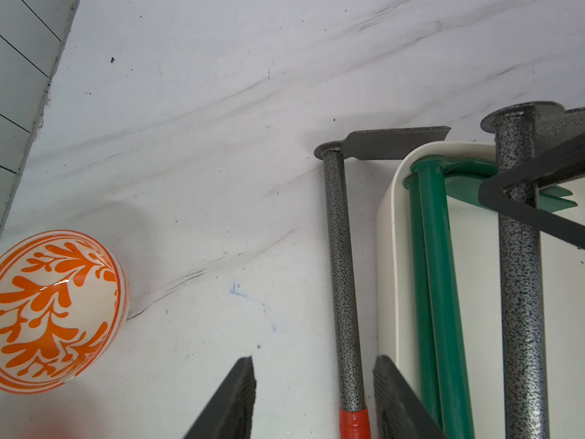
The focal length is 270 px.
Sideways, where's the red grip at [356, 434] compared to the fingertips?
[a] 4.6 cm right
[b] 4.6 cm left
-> a
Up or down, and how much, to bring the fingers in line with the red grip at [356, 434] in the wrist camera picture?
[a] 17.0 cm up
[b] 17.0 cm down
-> b
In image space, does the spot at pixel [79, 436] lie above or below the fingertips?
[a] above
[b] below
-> b
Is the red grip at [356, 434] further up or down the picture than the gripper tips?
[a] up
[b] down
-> b
